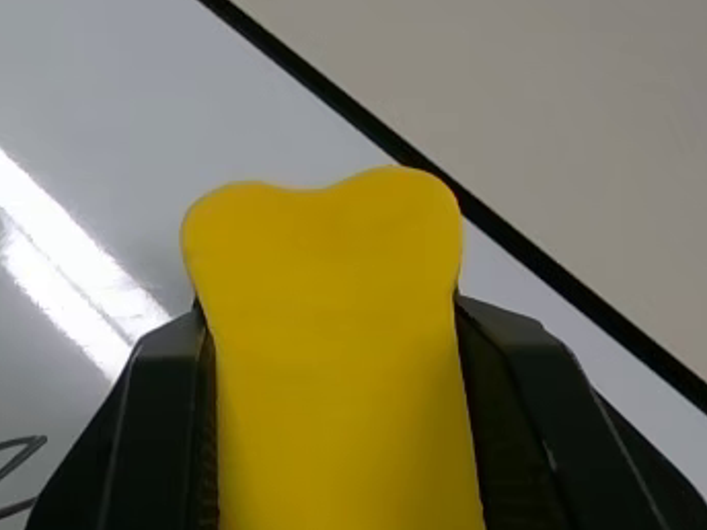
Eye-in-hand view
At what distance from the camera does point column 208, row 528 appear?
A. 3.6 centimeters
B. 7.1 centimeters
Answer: B.
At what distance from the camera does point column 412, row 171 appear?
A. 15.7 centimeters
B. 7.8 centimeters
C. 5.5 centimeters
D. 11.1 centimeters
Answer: D.
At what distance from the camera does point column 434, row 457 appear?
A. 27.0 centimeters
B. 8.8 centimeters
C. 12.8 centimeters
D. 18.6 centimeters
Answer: B.
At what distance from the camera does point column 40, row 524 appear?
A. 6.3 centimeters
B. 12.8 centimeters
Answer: A.
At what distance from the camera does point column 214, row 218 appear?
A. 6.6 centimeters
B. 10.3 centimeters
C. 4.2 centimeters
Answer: B.
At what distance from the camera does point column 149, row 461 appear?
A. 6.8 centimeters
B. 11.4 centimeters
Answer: A.
